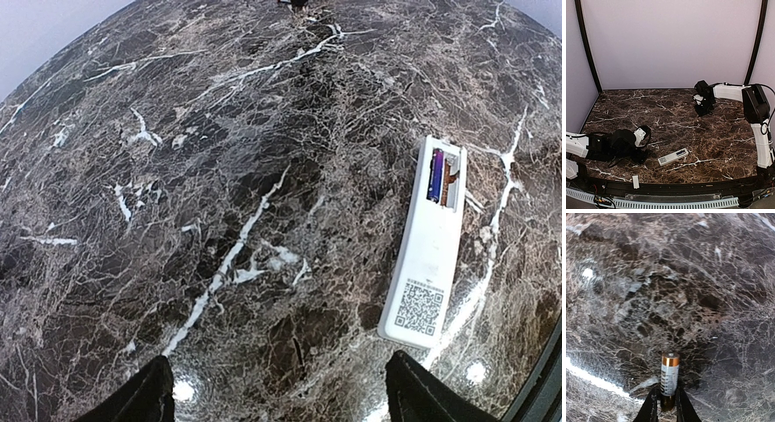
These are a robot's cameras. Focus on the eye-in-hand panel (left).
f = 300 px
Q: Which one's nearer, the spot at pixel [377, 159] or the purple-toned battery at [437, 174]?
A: The purple-toned battery at [437, 174].
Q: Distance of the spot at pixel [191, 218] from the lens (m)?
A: 0.213 meters.
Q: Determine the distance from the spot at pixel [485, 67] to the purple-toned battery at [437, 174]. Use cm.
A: 20.8 centimeters.
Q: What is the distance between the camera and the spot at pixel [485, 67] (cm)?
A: 26.2 centimeters.
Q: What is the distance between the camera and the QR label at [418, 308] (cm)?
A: 15.2 centimeters.
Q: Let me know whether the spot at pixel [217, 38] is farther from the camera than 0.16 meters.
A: Yes.
